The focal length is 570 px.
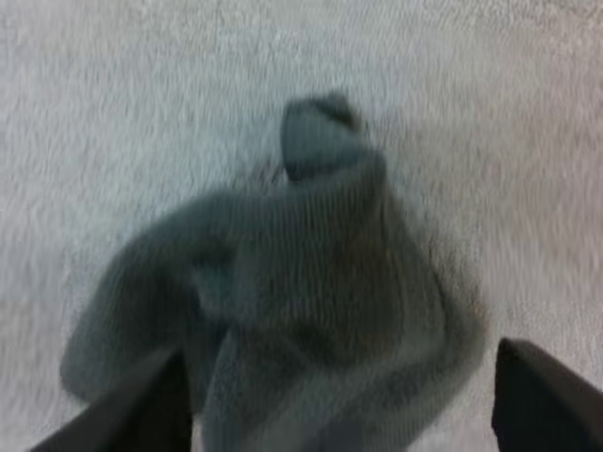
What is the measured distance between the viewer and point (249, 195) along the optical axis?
285 millimetres

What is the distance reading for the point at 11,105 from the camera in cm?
31.5

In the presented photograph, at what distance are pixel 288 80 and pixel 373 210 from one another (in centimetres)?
8.1

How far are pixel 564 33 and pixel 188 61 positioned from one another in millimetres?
182

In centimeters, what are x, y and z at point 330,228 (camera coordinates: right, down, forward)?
(1.0, -0.3, 26.4)

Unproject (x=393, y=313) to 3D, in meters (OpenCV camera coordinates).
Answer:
(0.039, 0.036, 0.261)

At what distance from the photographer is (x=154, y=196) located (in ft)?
1.001

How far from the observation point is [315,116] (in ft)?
0.932

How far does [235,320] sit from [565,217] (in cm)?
16.3

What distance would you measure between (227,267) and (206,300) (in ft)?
0.063

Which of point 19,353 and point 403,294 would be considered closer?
point 403,294

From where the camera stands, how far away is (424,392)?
0.884 ft

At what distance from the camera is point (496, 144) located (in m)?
0.274

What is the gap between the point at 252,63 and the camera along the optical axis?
29.1cm

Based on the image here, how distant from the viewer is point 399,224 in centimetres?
27.3

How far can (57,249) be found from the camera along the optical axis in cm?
31.6

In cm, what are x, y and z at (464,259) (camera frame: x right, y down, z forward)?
(7.6, 1.2, 28.1)

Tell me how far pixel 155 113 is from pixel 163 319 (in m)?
0.107

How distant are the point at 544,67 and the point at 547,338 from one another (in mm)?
128
